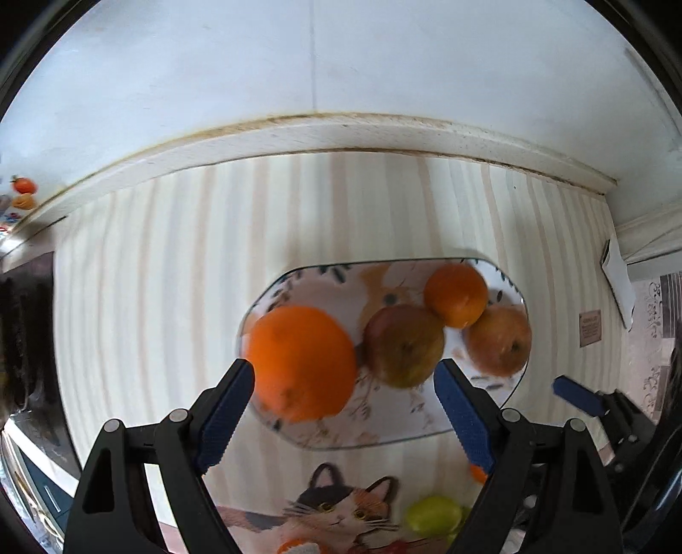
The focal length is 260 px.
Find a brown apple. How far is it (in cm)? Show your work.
Position in the image: (403, 339)
Edge pixels: (403, 304), (403, 388)
Apparent size = 388 − 304 = 84 px
Real size ≈ 6.0 cm
Distance from the camera = focal length × real size ÷ apparent size = 260 × 6.0 ÷ 84 = 18.6 cm
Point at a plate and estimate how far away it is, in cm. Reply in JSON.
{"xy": [380, 414], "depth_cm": 21.4}
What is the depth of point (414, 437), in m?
0.196
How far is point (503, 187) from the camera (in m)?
0.262
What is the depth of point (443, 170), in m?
0.259
